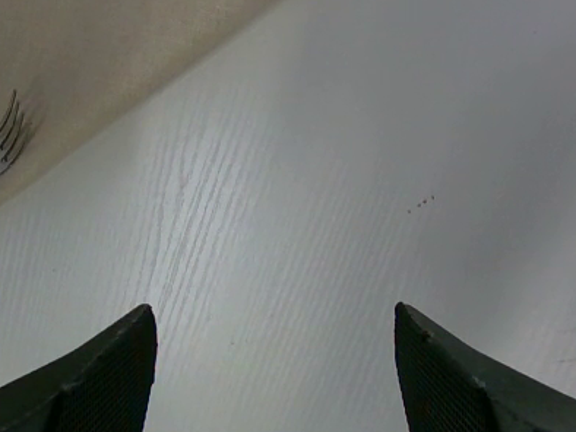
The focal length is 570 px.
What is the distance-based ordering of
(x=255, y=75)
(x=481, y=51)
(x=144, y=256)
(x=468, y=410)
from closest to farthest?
(x=468, y=410) → (x=481, y=51) → (x=255, y=75) → (x=144, y=256)

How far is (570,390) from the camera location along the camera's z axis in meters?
0.253

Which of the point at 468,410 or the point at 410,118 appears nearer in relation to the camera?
the point at 468,410

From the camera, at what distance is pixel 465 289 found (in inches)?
10.18

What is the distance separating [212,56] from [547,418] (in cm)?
23.2

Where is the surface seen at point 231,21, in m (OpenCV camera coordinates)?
(-0.026, -0.091, 0.268)

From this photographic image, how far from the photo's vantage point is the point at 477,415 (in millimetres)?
88

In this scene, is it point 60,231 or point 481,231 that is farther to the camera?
point 60,231

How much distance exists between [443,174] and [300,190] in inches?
2.58

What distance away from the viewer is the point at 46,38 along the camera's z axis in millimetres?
293

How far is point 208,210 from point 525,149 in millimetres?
148

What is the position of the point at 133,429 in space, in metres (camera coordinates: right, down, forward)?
(-0.034, 0.047, 0.124)

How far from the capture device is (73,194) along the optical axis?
301 mm

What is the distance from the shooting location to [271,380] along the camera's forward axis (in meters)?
0.287

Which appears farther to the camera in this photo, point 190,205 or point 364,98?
point 190,205

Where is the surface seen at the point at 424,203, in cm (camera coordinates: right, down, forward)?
(6.1, -0.6, 25.8)

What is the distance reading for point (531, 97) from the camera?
0.795 ft

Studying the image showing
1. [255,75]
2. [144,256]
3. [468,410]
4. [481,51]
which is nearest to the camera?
[468,410]

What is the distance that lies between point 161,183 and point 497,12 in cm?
17.3

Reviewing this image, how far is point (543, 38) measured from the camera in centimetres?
23.9

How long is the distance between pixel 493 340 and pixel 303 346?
8.9 cm

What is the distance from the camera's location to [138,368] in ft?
0.421

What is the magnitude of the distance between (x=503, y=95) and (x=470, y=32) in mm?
30
